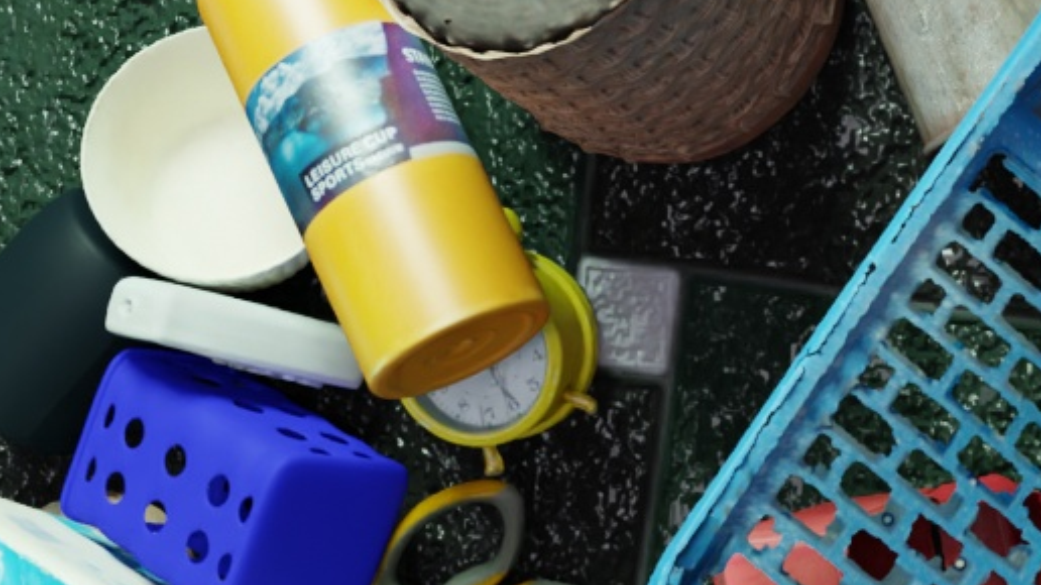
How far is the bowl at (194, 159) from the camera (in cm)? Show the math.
Edge pixels: (147, 45), (258, 290)
Physical span: about 11.5 cm
Apparent span = sqrt((258 - 147)^2 + (290 - 45)^2) = 269 px
Focal length: about 1850 px
Depth = focal length * physical span / apparent span = 1850 * 11.5 / 269 = 79.1 cm
